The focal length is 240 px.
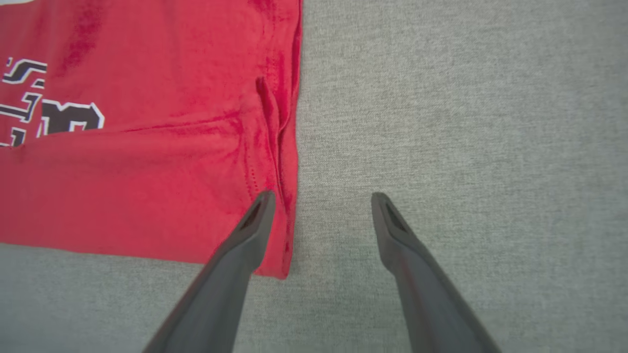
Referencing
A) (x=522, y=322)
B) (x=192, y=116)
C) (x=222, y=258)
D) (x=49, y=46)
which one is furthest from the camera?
(x=49, y=46)

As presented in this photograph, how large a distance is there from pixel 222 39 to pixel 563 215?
0.216m

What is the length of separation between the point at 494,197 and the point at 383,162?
0.186 feet

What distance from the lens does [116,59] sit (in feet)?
0.573

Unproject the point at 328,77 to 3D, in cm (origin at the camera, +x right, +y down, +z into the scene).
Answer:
(0.9, -5.9, 14.2)

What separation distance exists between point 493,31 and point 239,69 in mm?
148

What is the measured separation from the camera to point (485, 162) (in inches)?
4.74

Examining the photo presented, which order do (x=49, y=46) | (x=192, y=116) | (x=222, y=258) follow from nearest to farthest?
(x=222, y=258), (x=192, y=116), (x=49, y=46)

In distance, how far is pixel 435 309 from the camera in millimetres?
61

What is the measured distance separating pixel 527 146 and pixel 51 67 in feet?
1.055

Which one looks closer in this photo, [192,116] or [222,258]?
[222,258]

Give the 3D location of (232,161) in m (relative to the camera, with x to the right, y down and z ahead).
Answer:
(-0.047, -0.009, 0.141)

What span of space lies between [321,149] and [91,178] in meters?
0.157

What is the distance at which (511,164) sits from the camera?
0.387ft

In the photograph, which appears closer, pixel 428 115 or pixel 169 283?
pixel 428 115

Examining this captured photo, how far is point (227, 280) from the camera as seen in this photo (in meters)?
0.066

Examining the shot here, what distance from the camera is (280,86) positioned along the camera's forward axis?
14.2 centimetres

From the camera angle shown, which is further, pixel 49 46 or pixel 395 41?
pixel 49 46

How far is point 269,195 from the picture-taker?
0.325 feet

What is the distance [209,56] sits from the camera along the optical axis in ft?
0.513

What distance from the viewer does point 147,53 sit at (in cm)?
17.0

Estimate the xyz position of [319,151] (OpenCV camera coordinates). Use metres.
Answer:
(0.004, -0.014, 0.138)

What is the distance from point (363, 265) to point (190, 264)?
0.347ft
